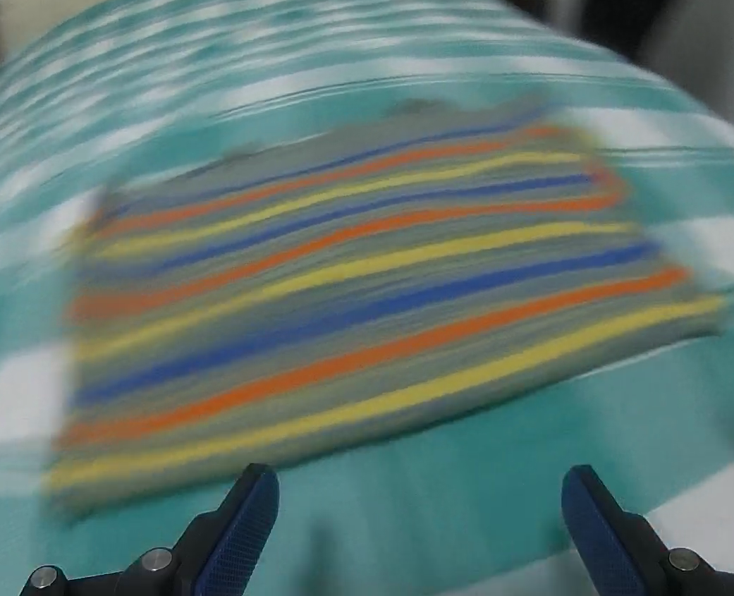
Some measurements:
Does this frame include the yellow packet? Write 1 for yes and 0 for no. 0
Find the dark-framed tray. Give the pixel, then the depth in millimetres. I don't see any dark-framed tray in this image.
Give the pixel coordinates of a folded striped knit garment. column 367, row 302
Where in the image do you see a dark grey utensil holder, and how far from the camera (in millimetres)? I'd need a view that shows the dark grey utensil holder, and this one doesn't.
How far back from the lens is pixel column 182, row 227 (millimetres)? A rough figure will do. I'd say 283 millimeters.
Please tell me the depth of pixel column 414, row 43 as seen from the camera. Measure in millimetres. A rough figure will do. Depth: 555 millimeters.
